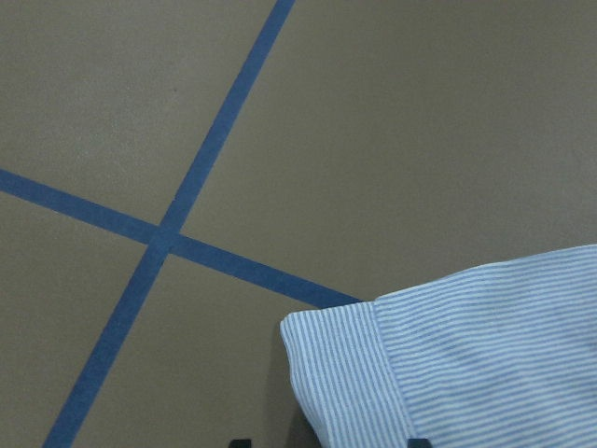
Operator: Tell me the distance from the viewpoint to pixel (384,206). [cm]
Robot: Roughly 21.3 centimeters.
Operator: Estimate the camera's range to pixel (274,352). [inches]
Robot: 7.2 inches from the camera.
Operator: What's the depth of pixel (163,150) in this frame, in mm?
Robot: Its depth is about 216 millimeters.
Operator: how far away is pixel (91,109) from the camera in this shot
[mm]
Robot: Its depth is about 222 millimeters.
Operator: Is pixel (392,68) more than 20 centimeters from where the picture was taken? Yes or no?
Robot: yes
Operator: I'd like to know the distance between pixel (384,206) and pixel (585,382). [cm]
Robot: Straight line: 11.4 centimeters.
